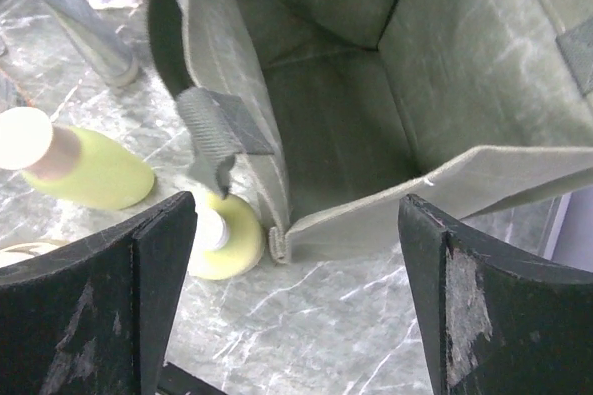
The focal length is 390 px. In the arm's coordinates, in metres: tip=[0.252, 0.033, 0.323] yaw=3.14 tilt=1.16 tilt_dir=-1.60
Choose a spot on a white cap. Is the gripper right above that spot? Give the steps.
White cap: pixel (19, 135)
Going straight down, the gripper lands at: (295, 241)
Offset right in the picture ~ -0.205 m
Offset up in the picture ~ 0.064 m
Picture right, in the arm's axes = (cos(yaw), sin(yaw)) = (cos(3.14), sin(3.14)) = (-1.000, 0.002)
Picture up, in the arm's axes = (-sin(yaw), cos(yaw)) = (-0.002, -1.000)
Move = offset right * picture right + offset up * picture up = -0.205 * (-1.000, 0.002) + 0.064 * (-0.002, -1.000) = (0.205, -0.064) m
New position = tip + move = (0.252, 0.033) + (0.205, -0.064) = (0.457, -0.031) m
Length of the move = sqrt(0.205**2 + (-0.064)**2) = 0.215 m
Lined up (within 0.02 m)? 0.215 >= 0.02, so no
